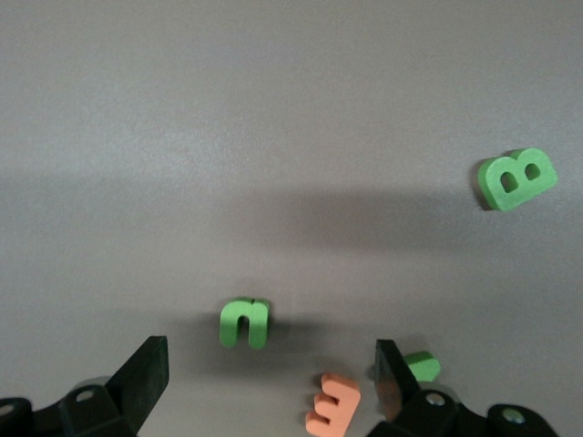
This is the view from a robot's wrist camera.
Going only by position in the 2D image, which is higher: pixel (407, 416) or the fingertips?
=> the fingertips
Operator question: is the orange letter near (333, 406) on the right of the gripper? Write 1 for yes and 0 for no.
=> 1
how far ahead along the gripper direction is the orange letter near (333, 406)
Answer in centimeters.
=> 1.4 cm
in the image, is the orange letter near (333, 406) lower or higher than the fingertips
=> lower
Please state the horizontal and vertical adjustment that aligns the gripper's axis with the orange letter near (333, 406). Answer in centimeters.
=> right 3.1 cm; down 3.4 cm
